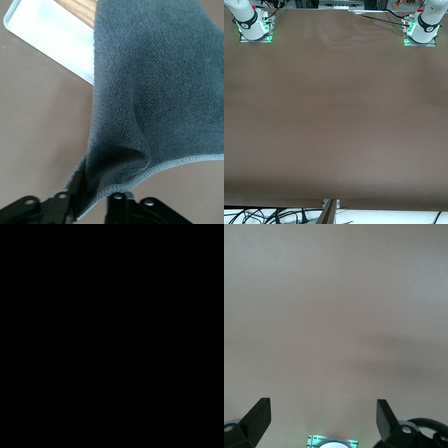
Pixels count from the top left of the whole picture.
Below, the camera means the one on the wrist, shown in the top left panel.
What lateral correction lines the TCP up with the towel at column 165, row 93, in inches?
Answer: 2.2in right
